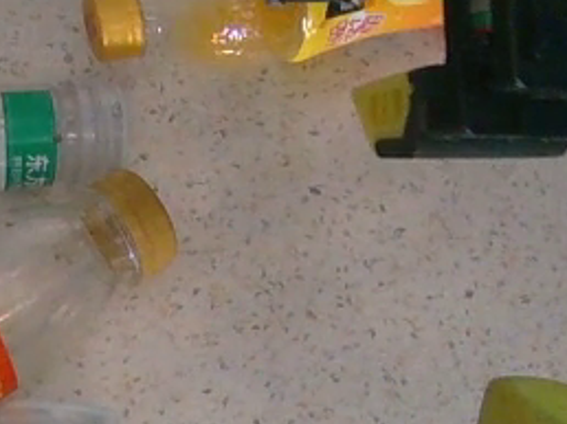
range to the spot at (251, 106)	37.0 centimeters
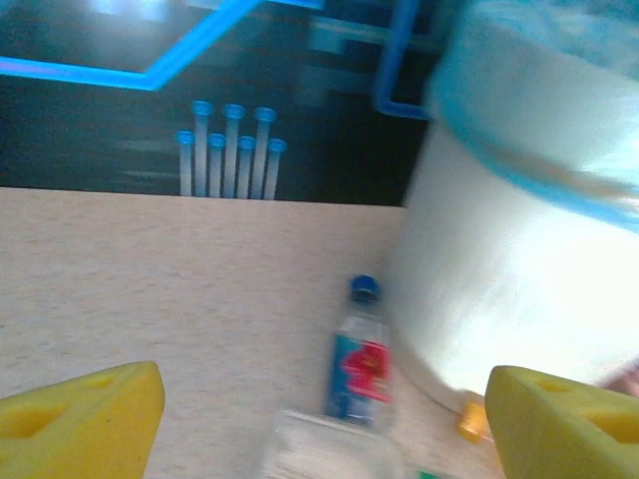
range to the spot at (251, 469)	29.9 centimeters
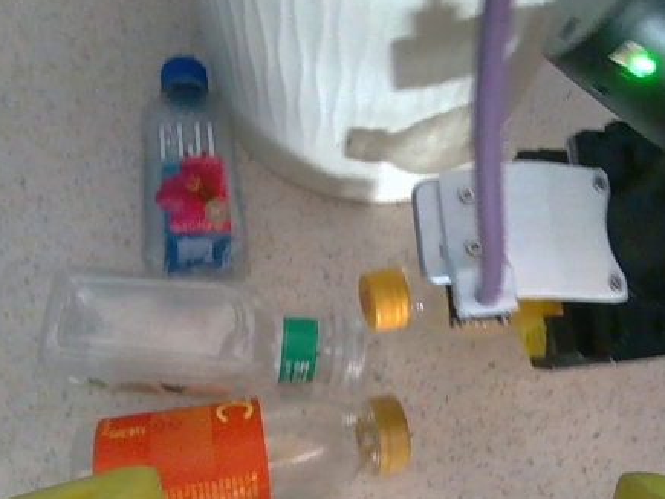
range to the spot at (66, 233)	38.7 centimeters
